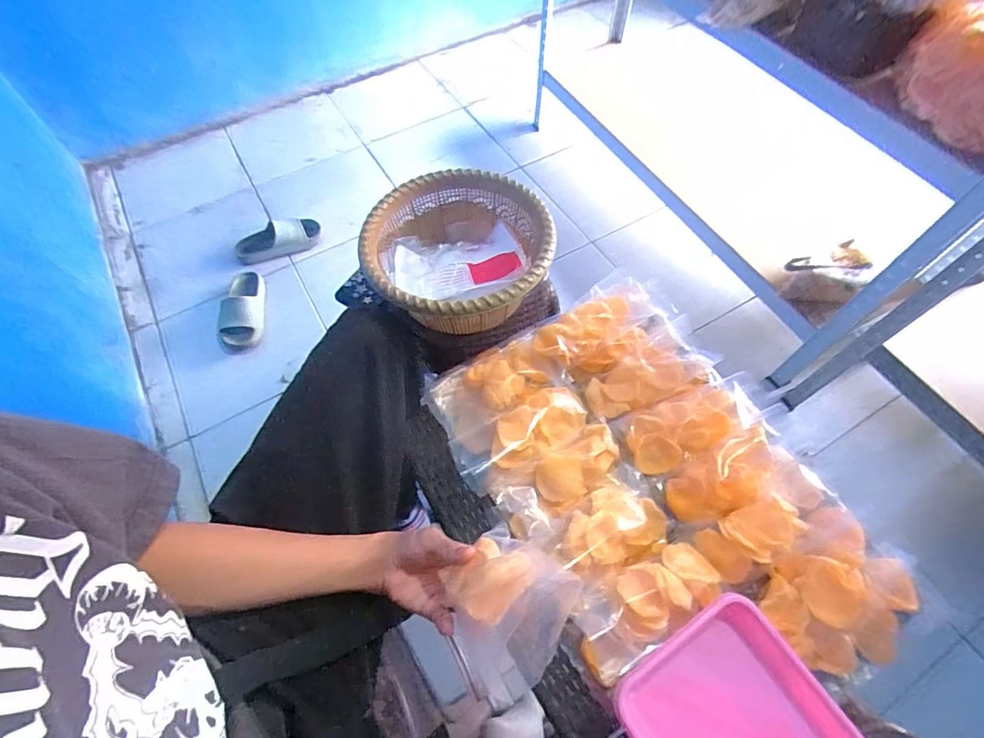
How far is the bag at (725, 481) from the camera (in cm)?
56.8
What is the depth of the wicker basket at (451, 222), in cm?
70.9
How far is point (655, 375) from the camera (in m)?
0.627
